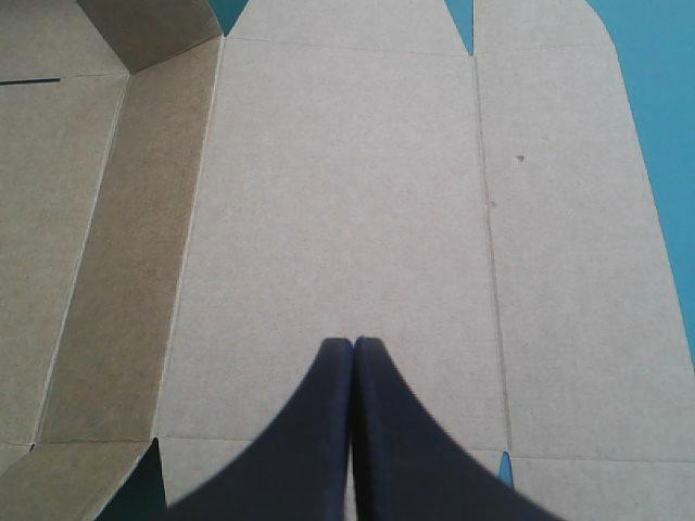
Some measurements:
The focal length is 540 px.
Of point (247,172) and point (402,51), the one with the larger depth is point (402,51).
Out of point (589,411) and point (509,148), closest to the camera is point (589,411).
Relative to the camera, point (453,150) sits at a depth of 14.4 in.
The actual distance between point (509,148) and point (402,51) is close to 4.3 in.
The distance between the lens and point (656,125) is 14.0 in.
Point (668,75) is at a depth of 14.5 in.
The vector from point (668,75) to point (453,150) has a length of 6.1 in.
